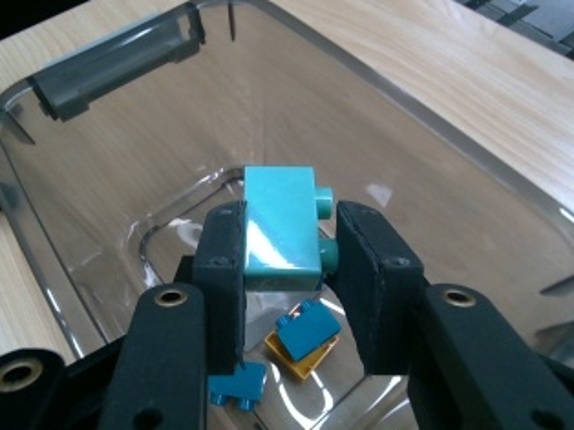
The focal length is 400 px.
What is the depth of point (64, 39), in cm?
41.4
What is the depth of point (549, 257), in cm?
14.5
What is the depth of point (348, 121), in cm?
20.6
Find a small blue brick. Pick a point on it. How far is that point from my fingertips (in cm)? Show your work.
Where the fingertips would meet: pixel (289, 233), depth ≈ 11.2 cm
Small blue brick: pixel (304, 332), depth ≈ 21.9 cm
Ahead = object depth - fingertip depth = 21.9 - 11.2 = 10.7 cm
Right of the fingertips ≈ 1.7 cm
Down from the fingertips ≈ 6.1 cm
Distance = √(ahead² + right² + down²) = √(10.7² + 1.7² + 6.1²) = 12.4 cm
